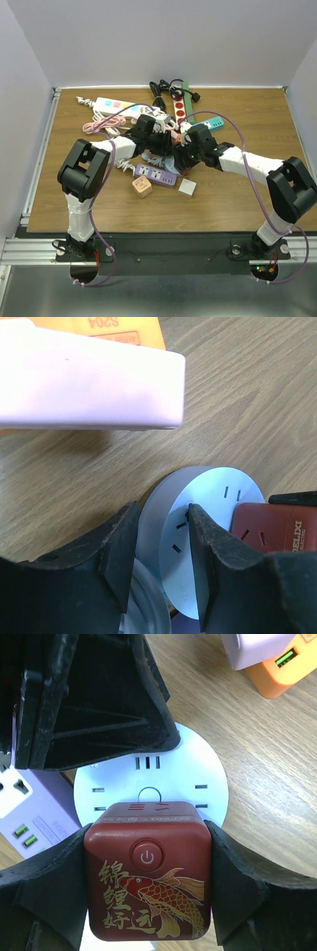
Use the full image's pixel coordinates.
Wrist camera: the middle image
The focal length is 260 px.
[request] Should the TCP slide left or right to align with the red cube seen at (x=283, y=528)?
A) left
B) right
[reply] B
